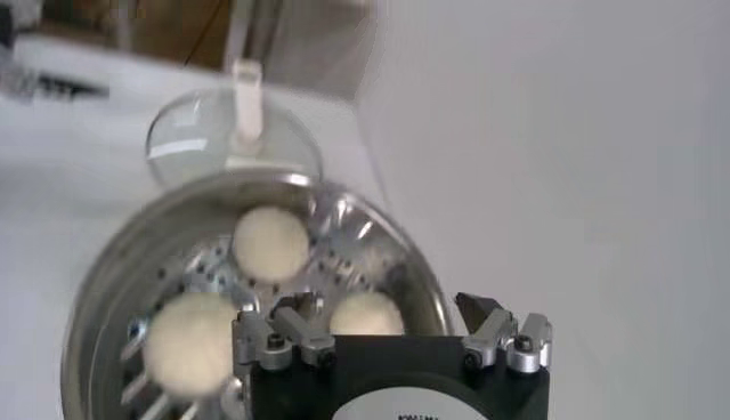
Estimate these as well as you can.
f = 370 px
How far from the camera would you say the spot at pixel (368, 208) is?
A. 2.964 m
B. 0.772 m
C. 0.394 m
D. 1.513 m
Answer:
C
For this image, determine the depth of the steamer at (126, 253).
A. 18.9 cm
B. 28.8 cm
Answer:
B
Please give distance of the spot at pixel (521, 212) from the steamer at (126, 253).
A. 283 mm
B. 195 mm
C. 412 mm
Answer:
C
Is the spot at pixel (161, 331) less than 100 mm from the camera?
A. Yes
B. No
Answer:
B
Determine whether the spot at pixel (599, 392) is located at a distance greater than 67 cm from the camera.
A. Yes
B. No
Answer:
B
